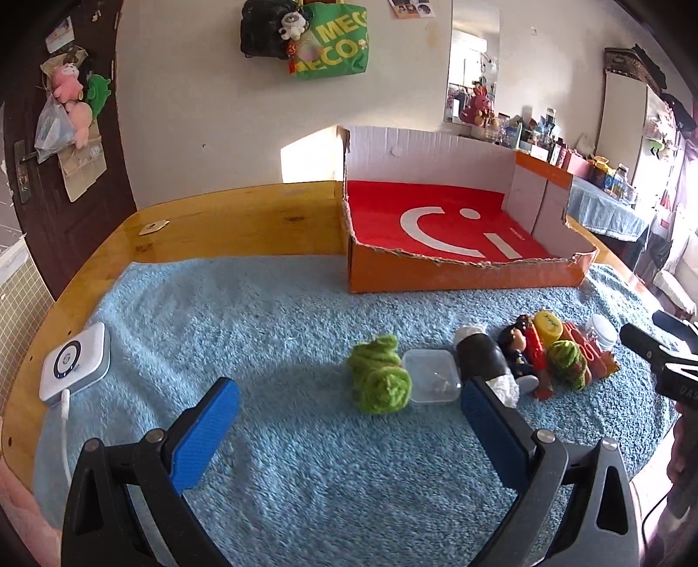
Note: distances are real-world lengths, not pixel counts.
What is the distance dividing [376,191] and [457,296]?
20.8cm

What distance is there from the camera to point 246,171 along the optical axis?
1295mm

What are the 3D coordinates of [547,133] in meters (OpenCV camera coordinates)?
(1.124, -0.962, 0.969)

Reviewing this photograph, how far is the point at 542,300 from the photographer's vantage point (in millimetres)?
214

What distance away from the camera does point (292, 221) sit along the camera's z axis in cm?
32.0

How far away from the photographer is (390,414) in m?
0.141

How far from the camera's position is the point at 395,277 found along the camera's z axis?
19.9 cm

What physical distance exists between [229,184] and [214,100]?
0.527 metres

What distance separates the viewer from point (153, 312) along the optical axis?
19.1 centimetres

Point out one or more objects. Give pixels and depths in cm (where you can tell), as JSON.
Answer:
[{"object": "green yarn", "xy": [380, 380], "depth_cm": 12.8}, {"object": "clear tub", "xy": [432, 377]}, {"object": "blue towel", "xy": [271, 332], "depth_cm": 18.3}]

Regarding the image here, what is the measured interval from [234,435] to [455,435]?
12.3 cm

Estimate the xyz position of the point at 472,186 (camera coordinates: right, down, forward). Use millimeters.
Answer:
(189, -179, 352)

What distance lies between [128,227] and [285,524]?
0.503 meters

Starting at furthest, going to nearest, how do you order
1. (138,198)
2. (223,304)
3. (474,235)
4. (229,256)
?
(138,198) > (474,235) > (229,256) > (223,304)

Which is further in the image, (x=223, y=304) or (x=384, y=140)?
(x=384, y=140)

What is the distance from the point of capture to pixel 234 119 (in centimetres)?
109.7

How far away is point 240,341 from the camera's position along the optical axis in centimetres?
17.5

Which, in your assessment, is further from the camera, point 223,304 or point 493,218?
point 493,218
